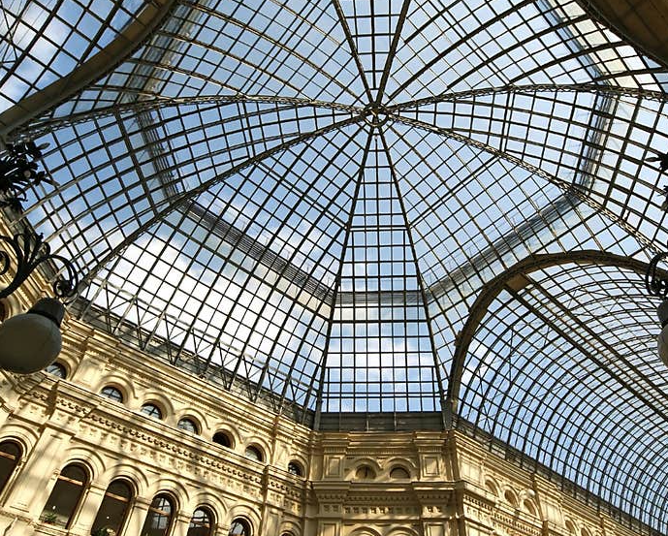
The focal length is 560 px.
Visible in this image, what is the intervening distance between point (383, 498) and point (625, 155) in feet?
68.2

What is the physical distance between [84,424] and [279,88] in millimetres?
18345

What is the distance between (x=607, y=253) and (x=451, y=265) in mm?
9282

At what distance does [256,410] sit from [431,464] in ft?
33.1

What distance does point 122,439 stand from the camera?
24.6 m

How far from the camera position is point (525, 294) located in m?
35.3

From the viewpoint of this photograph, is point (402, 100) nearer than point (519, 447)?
Yes

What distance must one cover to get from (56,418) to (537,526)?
26697 millimetres

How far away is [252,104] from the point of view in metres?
29.6

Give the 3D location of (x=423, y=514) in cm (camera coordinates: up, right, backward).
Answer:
(-1268, 459, -2796)

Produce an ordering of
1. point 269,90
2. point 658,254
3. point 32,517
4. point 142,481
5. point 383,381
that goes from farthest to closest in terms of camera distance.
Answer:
point 383,381 → point 269,90 → point 142,481 → point 32,517 → point 658,254

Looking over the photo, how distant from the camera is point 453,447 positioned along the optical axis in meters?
30.7

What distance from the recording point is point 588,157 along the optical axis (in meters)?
27.2

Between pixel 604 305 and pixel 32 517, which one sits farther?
pixel 604 305

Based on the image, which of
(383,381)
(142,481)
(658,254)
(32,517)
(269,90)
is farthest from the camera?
(383,381)

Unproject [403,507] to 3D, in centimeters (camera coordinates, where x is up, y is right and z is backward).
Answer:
(-1250, 365, -2842)

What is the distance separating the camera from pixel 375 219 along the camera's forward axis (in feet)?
115

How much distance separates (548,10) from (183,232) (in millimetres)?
20855

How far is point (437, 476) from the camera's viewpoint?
2960 centimetres

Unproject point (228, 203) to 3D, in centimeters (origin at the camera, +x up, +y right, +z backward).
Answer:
(365, -595, -3205)

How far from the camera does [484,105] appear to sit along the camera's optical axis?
2830cm

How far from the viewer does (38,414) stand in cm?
2281

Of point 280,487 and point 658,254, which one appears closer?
point 658,254
